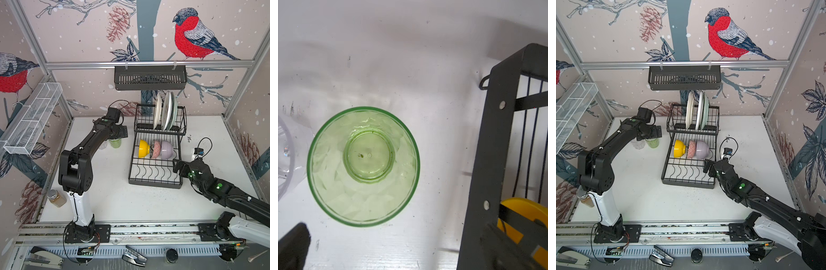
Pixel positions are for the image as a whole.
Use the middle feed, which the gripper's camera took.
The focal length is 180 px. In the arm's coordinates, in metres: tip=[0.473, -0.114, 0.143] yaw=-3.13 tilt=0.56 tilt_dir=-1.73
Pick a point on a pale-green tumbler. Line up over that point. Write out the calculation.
Pale-green tumbler: pixel (363, 166)
Going straight down, the gripper lands at: (380, 181)
Gap right in the image: about -0.022 m
Gap up in the image: about 0.018 m
Image right, in the arm's axes = (cos(yaw), sin(yaw)) = (cos(-3.13), sin(-3.13)) = (-1.000, -0.012)
Image up, in the arm's axes = (-sin(yaw), cos(yaw)) = (0.012, -1.000)
Move = gap right * image right + gap up * image up = -0.022 * (-1.000, -0.012) + 0.018 * (0.012, -1.000) = (0.022, -0.018) m
New position = tip + move = (0.473, -0.114) + (0.022, -0.018) = (0.495, -0.132) m
Length of the move = sqrt(0.022^2 + (-0.018)^2) = 0.028 m
Lined up before the move (within 0.02 m)? 0.028 >= 0.02, so no
